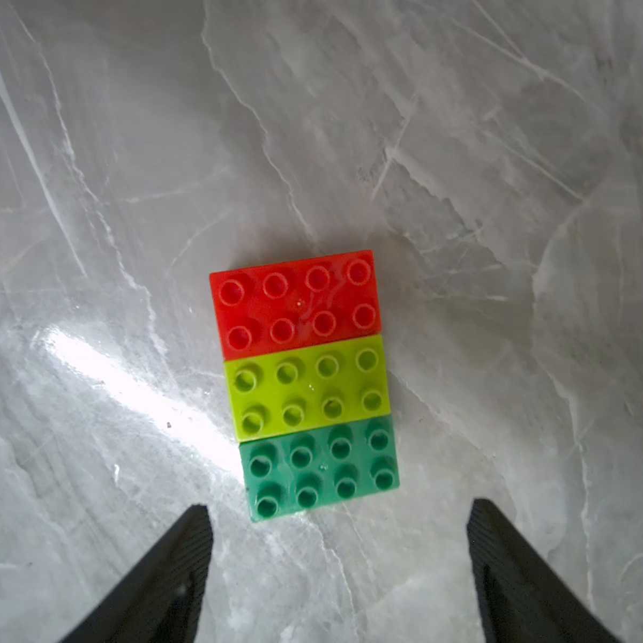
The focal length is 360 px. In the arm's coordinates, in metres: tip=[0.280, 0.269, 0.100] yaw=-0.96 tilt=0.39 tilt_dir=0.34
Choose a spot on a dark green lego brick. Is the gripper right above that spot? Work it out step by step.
Dark green lego brick: at (327, 465)
Where the gripper would land: (318, 440)
Offset right in the image ≈ 0.005 m
Offset up in the image ≈ -0.011 m
Image right, in the arm's axes = (cos(yaw), sin(yaw)) = (cos(-0.96), sin(-0.96)) = (0.574, -0.819)
Image up, in the arm's axes = (-sin(yaw), cos(yaw)) = (0.819, 0.574)
Move = offset right · image right + offset up · image up = 0.005 · (0.574, -0.819) + (-0.011) · (0.819, 0.574) = (-0.006, -0.010) m
Target = tip + move = (0.280, 0.269) + (-0.006, -0.010) = (0.274, 0.259) m
Distance to move = √((-0.006)² + (-0.010)²) = 0.012 m
Lined up (within 0.02 m)? 0.012 < 0.02, so yes
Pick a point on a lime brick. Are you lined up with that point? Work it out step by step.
Lime brick: at (302, 389)
Where the gripper would land: (318, 440)
Offset right in the image ≈ -0.006 m
Offset up in the image ≈ 0.020 m
Image right, in the arm's axes = (cos(yaw), sin(yaw)) = (cos(-0.96), sin(-0.96)) = (0.574, -0.819)
Image up, in the arm's axes = (-sin(yaw), cos(yaw)) = (0.819, 0.574)
Move = offset right · image right + offset up · image up = -0.006 · (0.574, -0.819) + 0.020 · (0.819, 0.574) = (0.013, 0.016) m
Target = tip + move = (0.280, 0.269) + (0.013, 0.016) = (0.293, 0.285) m
Distance to move = √(0.013² + 0.016²) = 0.021 m
Lined up (within 0.02 m)? 0.021 ≥ 0.02, so no
